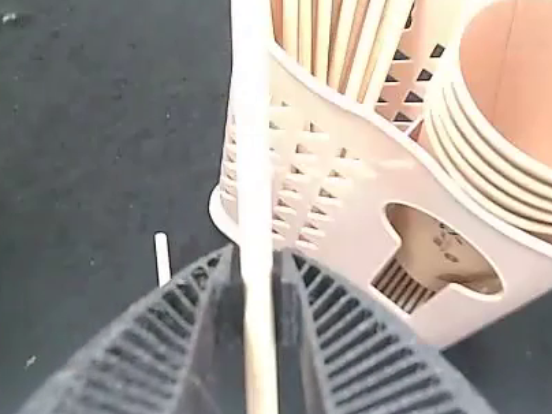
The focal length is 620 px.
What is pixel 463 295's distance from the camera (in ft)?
0.775

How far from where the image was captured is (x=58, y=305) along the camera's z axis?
0.300 meters

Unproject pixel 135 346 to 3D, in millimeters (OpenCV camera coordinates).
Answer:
(-21, 21, 98)

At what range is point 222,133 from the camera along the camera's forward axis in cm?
34.6

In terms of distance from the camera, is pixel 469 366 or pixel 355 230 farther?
pixel 469 366

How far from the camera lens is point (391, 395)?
91mm

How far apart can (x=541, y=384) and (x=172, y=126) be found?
0.773 feet

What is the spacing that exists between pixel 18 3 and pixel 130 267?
172mm

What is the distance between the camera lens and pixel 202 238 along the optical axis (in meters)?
0.320

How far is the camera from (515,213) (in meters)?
0.196

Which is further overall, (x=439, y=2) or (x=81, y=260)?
(x=81, y=260)

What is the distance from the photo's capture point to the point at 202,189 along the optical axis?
1.086 ft

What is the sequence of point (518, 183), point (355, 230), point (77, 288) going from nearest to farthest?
point (518, 183)
point (355, 230)
point (77, 288)

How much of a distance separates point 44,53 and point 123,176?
0.088 metres

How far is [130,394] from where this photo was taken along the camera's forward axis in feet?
0.297

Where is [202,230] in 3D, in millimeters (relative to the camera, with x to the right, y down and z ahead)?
(-38, 12, 322)

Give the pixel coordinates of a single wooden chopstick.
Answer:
(250, 115)

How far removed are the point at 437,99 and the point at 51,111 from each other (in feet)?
0.717
